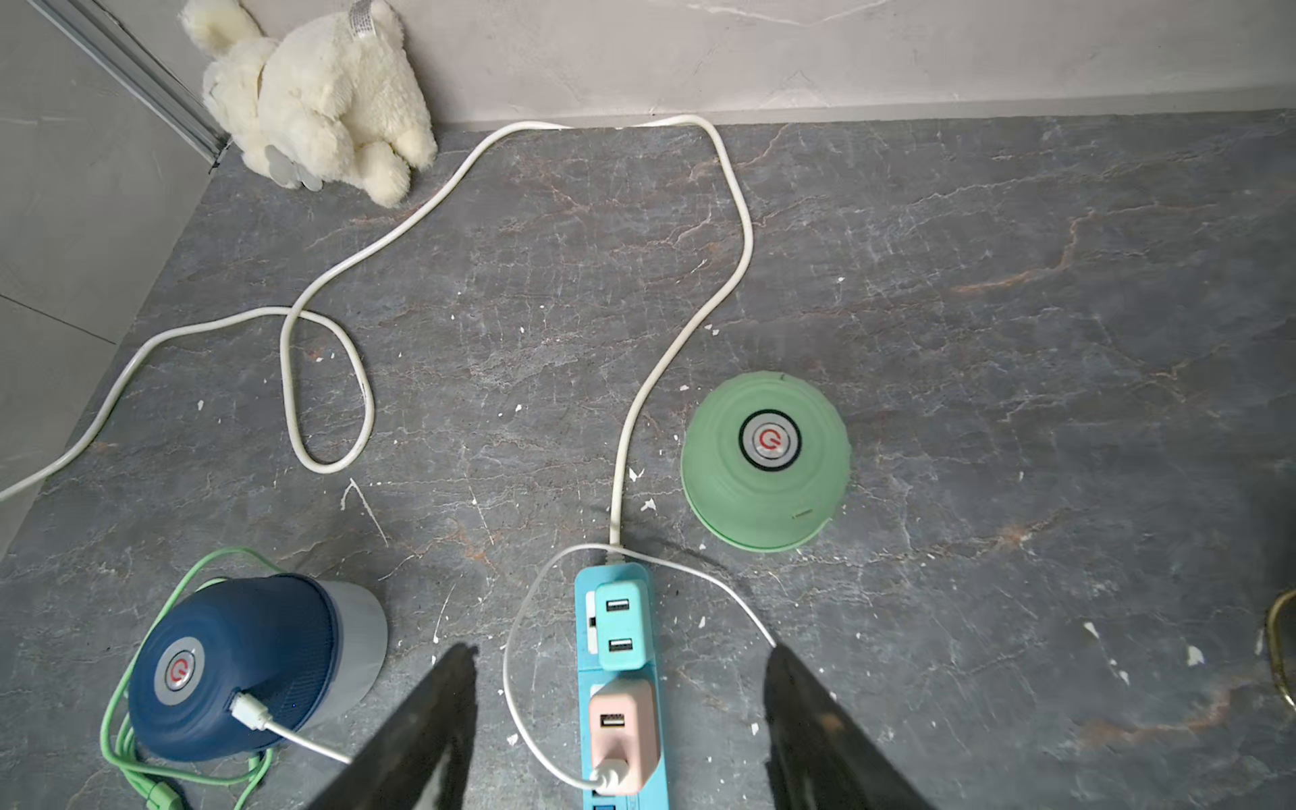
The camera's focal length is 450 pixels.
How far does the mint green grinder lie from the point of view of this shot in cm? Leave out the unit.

21.8

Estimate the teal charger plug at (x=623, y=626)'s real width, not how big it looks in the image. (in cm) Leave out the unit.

2.8

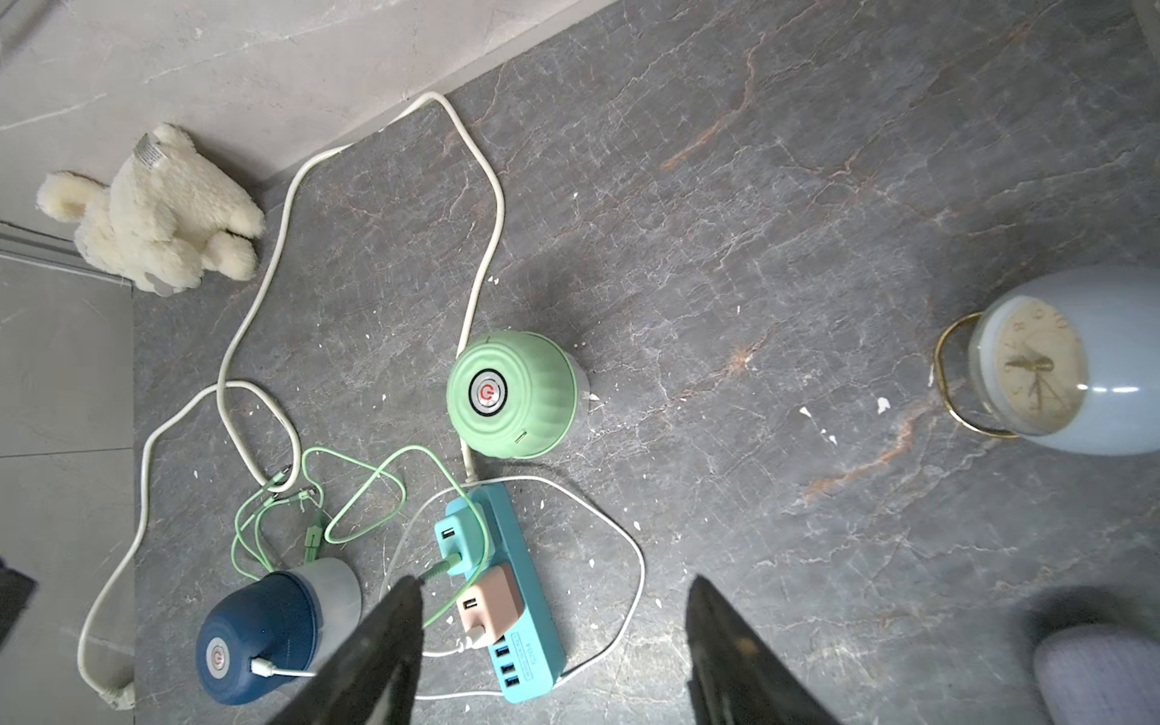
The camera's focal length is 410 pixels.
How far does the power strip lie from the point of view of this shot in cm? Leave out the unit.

32.5

